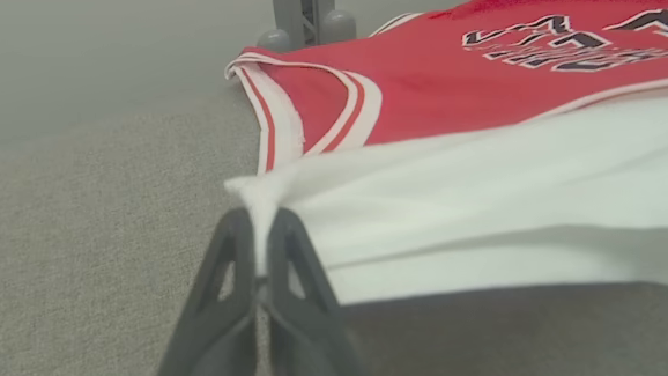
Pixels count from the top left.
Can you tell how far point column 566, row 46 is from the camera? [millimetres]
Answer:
About 298 mm from the camera.
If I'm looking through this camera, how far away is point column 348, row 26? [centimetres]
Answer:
Estimated at 64.8 cm.
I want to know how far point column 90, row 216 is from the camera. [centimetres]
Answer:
27.1 cm.
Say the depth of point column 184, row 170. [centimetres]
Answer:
28.9 cm from the camera.
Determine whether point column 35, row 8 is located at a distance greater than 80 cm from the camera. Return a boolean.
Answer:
false
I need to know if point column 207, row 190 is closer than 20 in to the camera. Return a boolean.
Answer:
true
